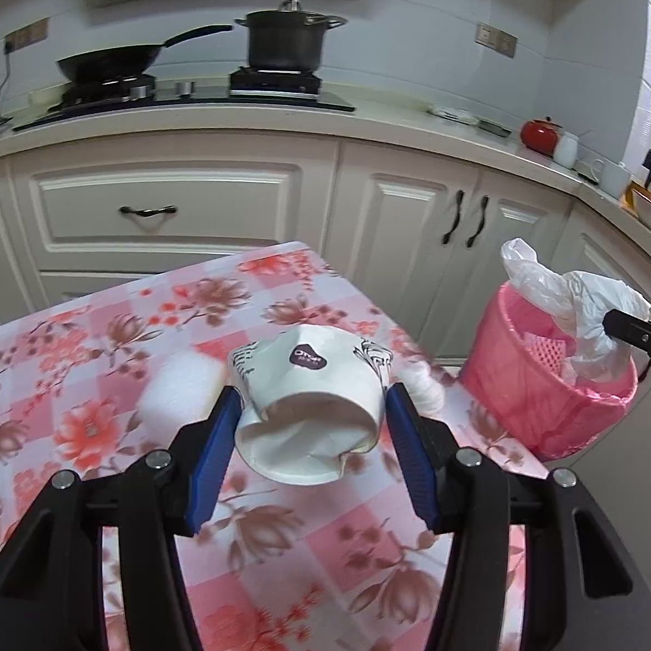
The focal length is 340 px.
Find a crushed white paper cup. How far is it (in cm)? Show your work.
Pixel: (314, 386)
Edges: (244, 398), (383, 414)
Size in the image = sqrt((383 - 244)**2 + (414 - 398)**2) = 140 px
Real size ~ 4.6 cm
Depth = focal length * real size / size in the image = 340 * 4.6 / 140 = 11.2 cm
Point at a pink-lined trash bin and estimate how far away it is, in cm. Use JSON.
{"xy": [510, 371], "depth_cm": 31.6}
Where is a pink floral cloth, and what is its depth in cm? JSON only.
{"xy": [329, 573], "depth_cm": 19.3}
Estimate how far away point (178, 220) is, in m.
0.641
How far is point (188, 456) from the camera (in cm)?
7.9
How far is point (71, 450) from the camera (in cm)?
23.0
